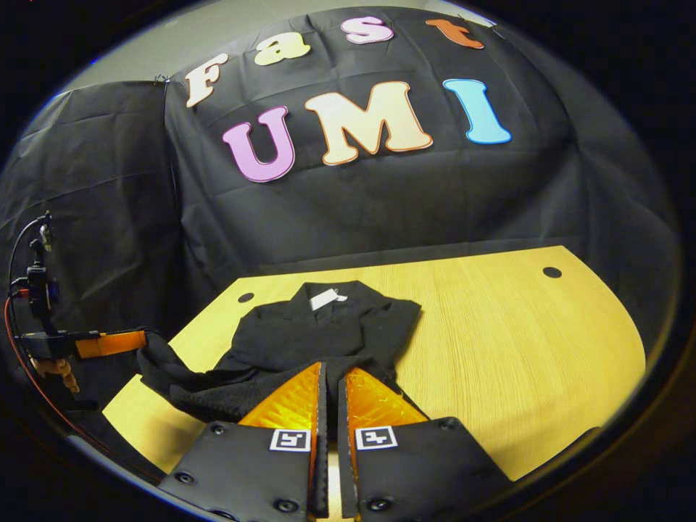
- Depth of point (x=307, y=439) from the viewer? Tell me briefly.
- 0.057 metres or so.
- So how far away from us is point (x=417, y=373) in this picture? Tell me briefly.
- Looks like 0.308 metres.
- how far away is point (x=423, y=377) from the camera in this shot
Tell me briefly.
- 0.299 metres from the camera.
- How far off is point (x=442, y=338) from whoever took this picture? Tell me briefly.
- Roughly 0.369 metres from the viewpoint.
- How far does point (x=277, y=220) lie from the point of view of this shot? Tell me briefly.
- Depth: 0.872 metres.
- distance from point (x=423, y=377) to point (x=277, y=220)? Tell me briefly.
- About 0.780 metres, straight-line.
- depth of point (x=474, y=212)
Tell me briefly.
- Maybe 0.708 metres.
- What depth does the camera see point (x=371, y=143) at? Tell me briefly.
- I'd estimate 0.677 metres.
